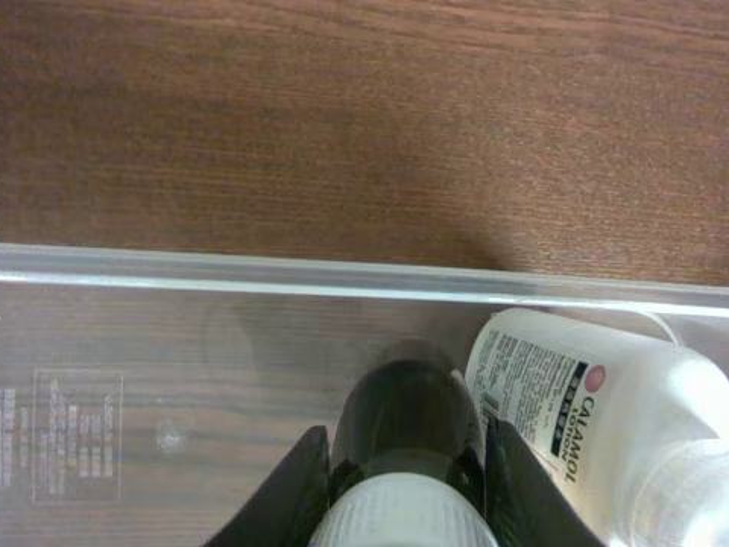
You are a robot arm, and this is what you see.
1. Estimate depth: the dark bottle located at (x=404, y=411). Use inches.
3.7 inches
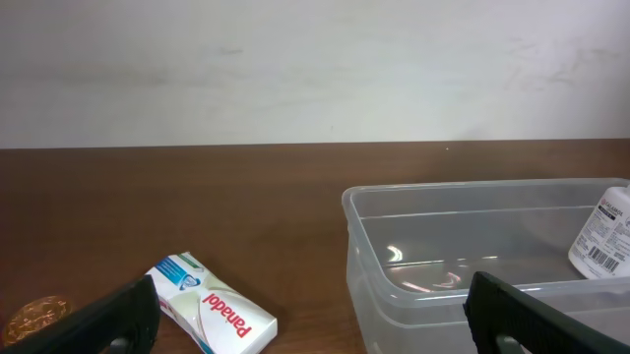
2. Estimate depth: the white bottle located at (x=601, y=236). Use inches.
12.5 inches
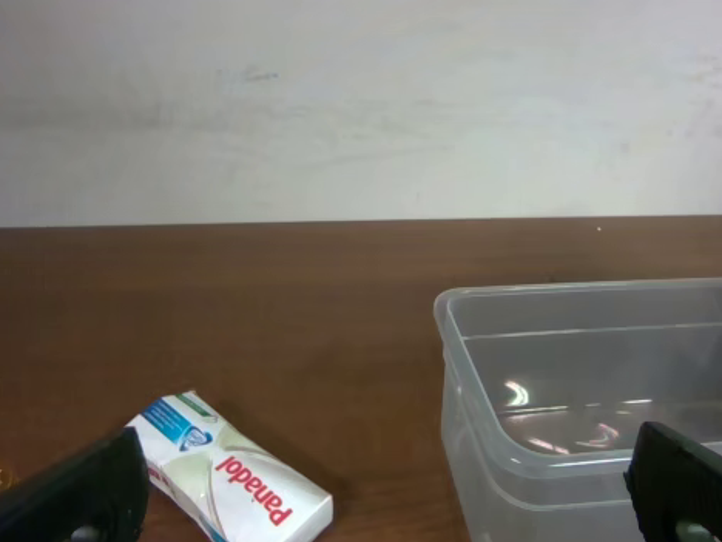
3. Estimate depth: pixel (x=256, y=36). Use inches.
20.6 inches
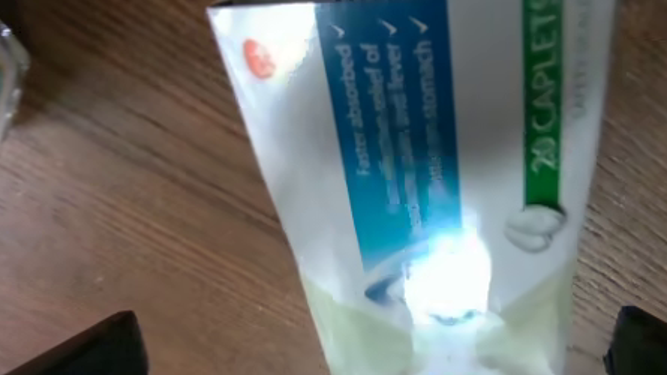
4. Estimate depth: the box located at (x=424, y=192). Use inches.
2.5 inches
